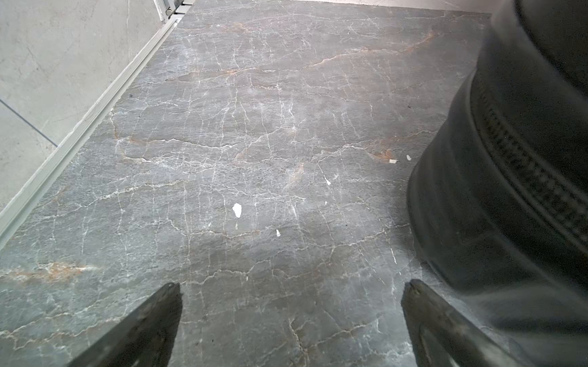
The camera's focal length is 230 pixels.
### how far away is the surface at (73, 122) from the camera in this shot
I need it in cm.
Around 26.2 centimeters.

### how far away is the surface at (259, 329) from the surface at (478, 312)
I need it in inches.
About 4.7 inches.

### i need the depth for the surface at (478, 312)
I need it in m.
Looks like 0.127 meters.

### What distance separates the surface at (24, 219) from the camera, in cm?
Its depth is about 16.6 centimeters.

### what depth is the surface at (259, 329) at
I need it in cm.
Close to 13.4 centimeters.

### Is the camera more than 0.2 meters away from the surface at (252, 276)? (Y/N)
N

